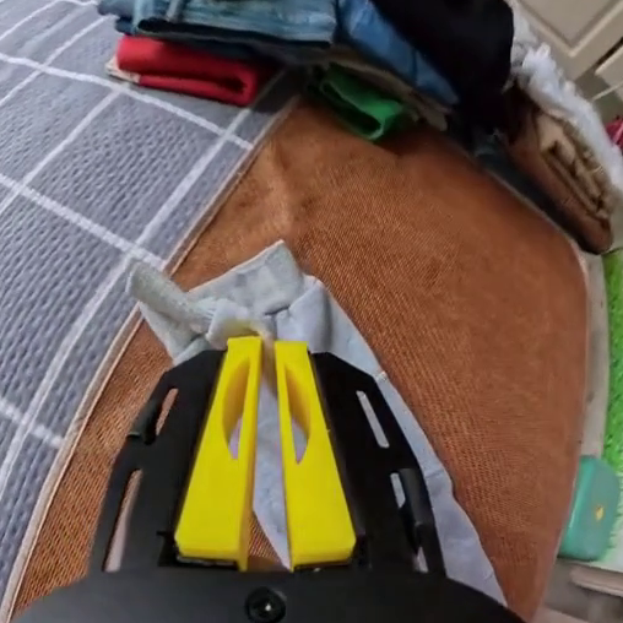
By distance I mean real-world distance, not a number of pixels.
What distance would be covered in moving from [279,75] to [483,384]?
823 mm

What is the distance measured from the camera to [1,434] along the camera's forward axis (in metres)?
0.330

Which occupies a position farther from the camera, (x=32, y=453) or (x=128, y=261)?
(x=128, y=261)

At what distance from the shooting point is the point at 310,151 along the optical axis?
2.209 ft

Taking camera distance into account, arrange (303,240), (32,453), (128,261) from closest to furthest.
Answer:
(32,453) → (128,261) → (303,240)

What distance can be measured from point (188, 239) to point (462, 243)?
0.584 meters

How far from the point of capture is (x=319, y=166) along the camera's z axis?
668 millimetres

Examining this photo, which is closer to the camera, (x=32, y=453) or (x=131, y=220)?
(x=32, y=453)

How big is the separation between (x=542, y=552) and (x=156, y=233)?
3.373 feet

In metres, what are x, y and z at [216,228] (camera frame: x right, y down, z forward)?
(-0.156, -0.140, 0.553)

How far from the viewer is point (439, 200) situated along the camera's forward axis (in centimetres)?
76.1

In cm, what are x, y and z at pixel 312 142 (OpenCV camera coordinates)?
(0.8, -35.4, 68.1)

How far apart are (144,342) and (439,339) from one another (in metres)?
0.517

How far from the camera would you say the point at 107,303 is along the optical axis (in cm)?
45.0

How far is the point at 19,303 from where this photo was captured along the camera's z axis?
0.394m

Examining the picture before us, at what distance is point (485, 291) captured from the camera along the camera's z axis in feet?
2.375

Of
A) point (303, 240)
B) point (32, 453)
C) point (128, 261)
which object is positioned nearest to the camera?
point (32, 453)

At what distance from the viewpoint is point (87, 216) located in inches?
19.08

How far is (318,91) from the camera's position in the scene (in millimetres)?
702

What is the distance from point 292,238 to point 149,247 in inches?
9.45

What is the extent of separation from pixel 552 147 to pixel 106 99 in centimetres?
106.9

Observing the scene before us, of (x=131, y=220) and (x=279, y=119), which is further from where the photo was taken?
(x=279, y=119)

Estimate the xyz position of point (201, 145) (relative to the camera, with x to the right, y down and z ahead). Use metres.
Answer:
(-0.203, -0.325, 0.603)
